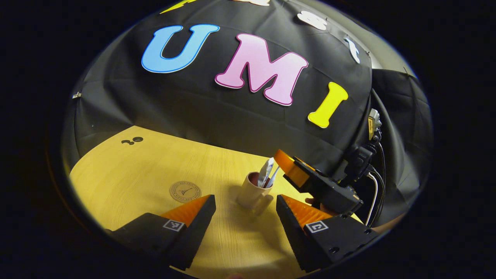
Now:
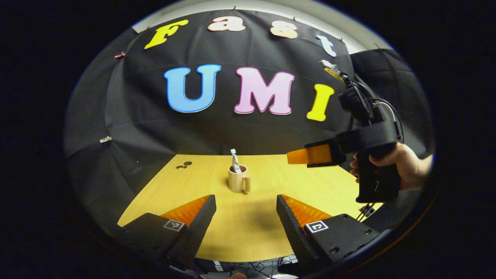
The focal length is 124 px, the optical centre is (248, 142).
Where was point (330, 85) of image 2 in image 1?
[346, 89]
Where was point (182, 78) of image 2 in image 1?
[169, 35]
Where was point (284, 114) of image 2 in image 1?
[282, 104]
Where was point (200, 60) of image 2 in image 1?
[200, 20]
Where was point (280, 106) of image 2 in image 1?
[280, 93]
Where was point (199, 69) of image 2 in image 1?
[193, 27]
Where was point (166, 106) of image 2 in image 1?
[139, 64]
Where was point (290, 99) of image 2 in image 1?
[295, 87]
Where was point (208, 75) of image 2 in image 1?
[200, 34]
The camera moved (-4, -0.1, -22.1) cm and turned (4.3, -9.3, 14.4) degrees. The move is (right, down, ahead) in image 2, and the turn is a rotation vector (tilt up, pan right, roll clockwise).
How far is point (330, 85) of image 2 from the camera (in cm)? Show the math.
In image 1: (346, 89)
Lens distortion: too large to triangulate
Depth by eye ≈ 67.6 cm
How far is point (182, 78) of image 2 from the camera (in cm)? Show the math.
In image 1: (169, 35)
Lens distortion: too large to triangulate
Depth by eye ≈ 57.6 cm
